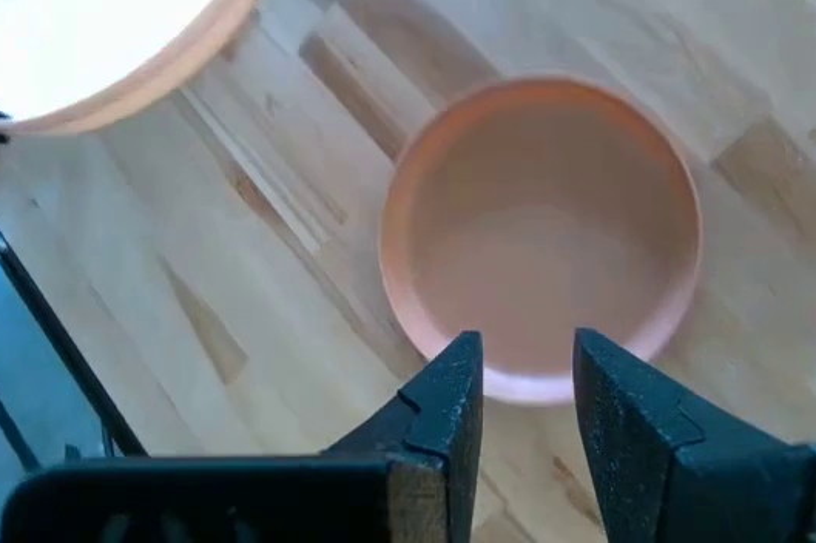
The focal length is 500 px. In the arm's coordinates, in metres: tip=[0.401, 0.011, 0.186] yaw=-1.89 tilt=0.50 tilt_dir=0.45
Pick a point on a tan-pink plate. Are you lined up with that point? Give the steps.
Tan-pink plate: at (542, 235)
Going straight down, the gripper lands at: (615, 296)
Error right in the image ≈ -0.044 m
Error up in the image ≈ 0.036 m
Image right, in the arm's axes = (cos(yaw), sin(yaw)) = (cos(-1.89), sin(-1.89)) = (-0.314, -0.949)
Image up, in the arm's axes = (-sin(yaw), cos(yaw)) = (0.949, -0.314)
Move = error right · image right + error up · image up = -0.044 · (-0.314, -0.949) + 0.036 · (0.949, -0.314) = (0.048, 0.030) m
Target = tip + move = (0.401, 0.011) + (0.048, 0.030) = (0.449, 0.041) m
Distance to move = √(0.048² + 0.030²) = 0.057 m
Lined up (within 0.02 m)? 0.057 ≥ 0.02, so no
